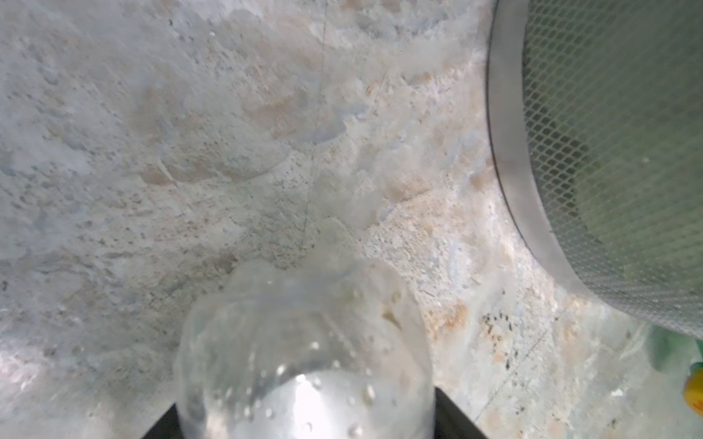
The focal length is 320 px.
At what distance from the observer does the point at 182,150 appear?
3.81 inches

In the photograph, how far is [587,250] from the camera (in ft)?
0.468

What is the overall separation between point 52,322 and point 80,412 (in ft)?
0.090

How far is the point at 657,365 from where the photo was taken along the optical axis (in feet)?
0.746

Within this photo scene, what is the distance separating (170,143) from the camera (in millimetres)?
95

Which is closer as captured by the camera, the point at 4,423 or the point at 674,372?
the point at 4,423

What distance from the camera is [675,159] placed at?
106 mm

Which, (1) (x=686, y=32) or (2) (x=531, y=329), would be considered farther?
(2) (x=531, y=329)

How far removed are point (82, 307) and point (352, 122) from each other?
0.107 metres

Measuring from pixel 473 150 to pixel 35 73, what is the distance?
160mm

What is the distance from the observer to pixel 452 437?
0.080 meters

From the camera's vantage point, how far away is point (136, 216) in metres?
0.092

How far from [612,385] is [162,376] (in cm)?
24.4

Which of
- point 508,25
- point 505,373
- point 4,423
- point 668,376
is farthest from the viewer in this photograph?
point 668,376

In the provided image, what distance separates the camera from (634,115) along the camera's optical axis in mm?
110

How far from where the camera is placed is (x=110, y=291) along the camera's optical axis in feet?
0.294

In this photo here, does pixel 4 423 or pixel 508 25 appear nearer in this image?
pixel 4 423

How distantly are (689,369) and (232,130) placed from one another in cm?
32.5

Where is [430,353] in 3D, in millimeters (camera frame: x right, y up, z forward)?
(34, -55, 145)

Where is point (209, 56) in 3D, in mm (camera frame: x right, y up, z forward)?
(-47, 50, 99)

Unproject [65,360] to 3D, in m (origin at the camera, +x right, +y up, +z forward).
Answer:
(-0.085, -0.039, 0.085)

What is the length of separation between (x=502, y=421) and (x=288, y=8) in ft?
0.649

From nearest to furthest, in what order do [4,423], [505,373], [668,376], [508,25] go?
[4,423] → [508,25] → [505,373] → [668,376]
